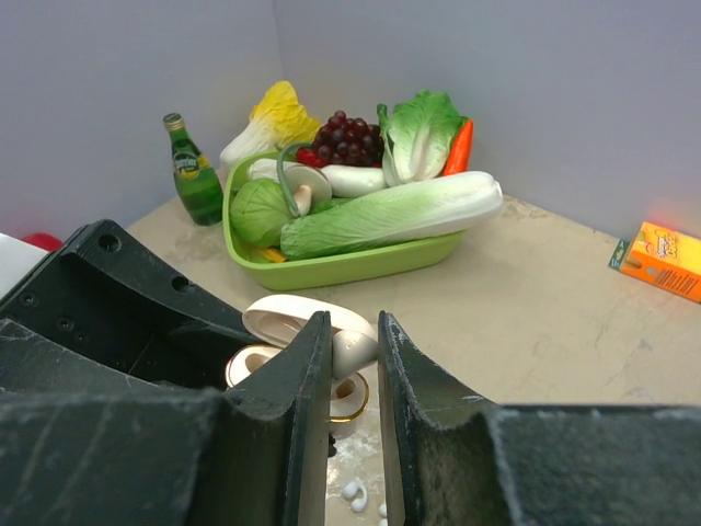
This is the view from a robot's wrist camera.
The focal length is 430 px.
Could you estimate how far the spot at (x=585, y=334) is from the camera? about 0.553m
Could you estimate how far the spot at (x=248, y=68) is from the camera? about 0.835m
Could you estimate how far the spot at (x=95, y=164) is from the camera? about 0.686m
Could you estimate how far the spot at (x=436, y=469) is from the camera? about 0.043m
